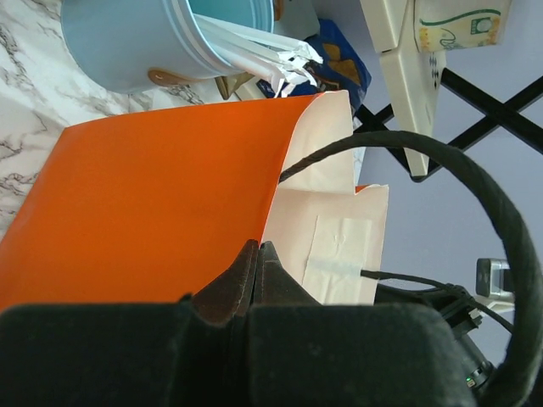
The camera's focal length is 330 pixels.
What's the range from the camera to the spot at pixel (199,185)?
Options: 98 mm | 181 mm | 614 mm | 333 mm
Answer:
181 mm
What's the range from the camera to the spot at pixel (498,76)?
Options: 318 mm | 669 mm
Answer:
669 mm
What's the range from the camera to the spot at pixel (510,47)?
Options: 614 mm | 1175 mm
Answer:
614 mm
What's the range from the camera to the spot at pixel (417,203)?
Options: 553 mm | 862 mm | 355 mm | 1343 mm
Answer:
862 mm
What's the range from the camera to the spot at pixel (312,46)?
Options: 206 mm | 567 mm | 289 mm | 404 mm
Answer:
567 mm
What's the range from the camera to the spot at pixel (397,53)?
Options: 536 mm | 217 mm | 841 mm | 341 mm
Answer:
341 mm
